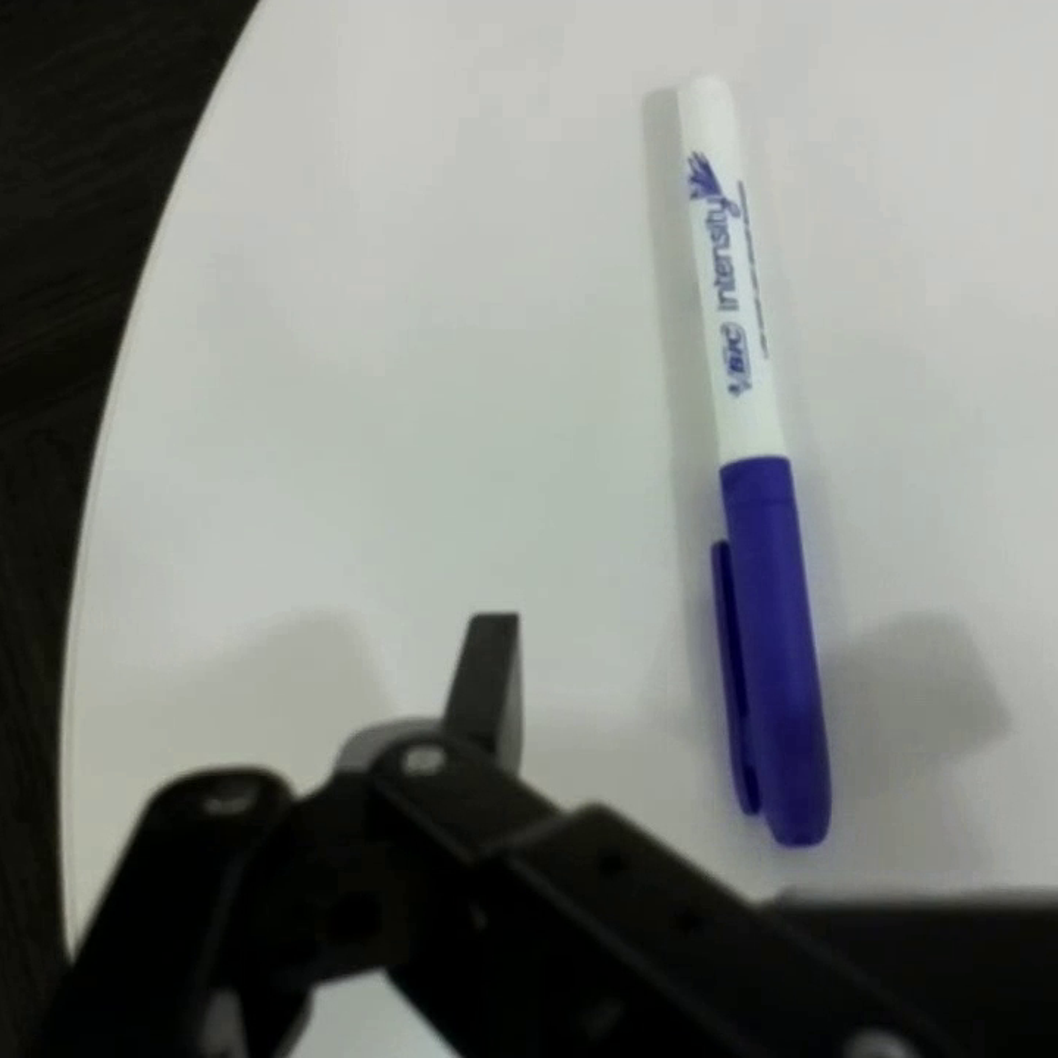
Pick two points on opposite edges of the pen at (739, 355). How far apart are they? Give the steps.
Real span ~ 13.6 cm
Edges: (713, 78), (787, 843)
Span in the image = sqrt((787 - 713)**2 + (843 - 78)**2) = 769 px
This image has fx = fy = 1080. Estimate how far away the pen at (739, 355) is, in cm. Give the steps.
Distance from the camera = focal length * real span / span in the image = 1080 * 13.6 / 769 = 19.1 cm
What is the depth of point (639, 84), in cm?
20.8
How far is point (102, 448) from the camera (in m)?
0.213
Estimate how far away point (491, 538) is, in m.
0.200
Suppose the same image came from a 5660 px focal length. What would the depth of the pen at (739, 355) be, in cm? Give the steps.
Distance from the camera = focal length * real span / span in the image = 5660 * 13.6 / 769 = 100.1 cm
